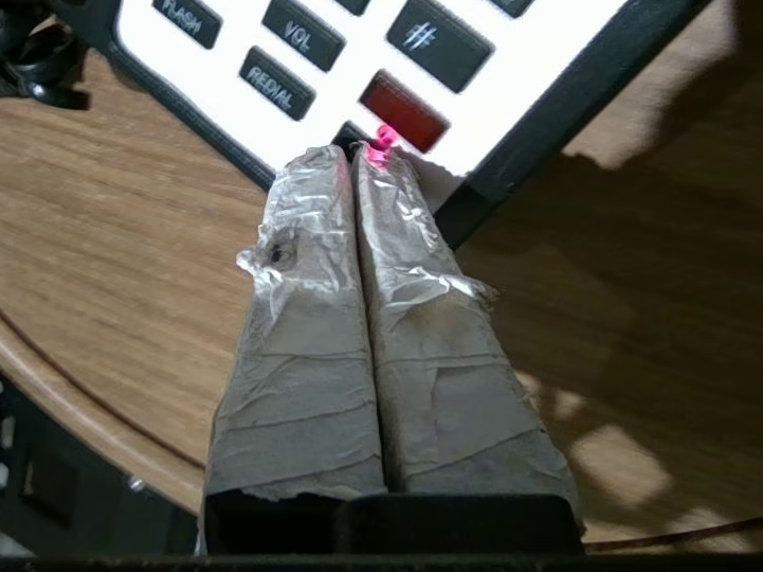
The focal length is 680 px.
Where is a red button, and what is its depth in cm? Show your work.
Position in the image: (403, 113)
Edge pixels: (369, 86), (438, 140)
Apparent size = √((438 − 369)² + (140 − 86)²) = 88 px
True size ≈ 1.4 cm
Distance from the camera = focal length × true size ÷ apparent size = 680 × 1.4 ÷ 88 = 10.8 cm
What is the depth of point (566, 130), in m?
0.10
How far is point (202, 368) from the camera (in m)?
0.22
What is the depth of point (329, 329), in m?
0.09
